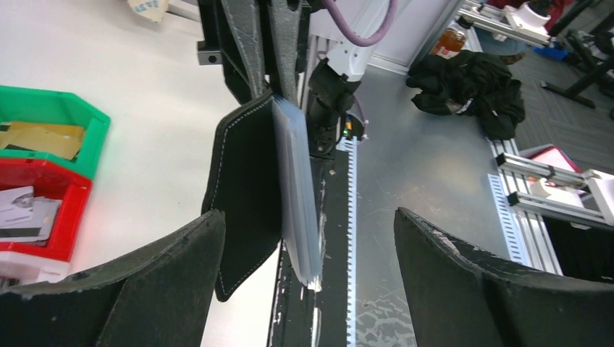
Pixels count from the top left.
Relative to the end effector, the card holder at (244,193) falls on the left.
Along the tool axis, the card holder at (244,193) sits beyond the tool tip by 0.8 centimeters.
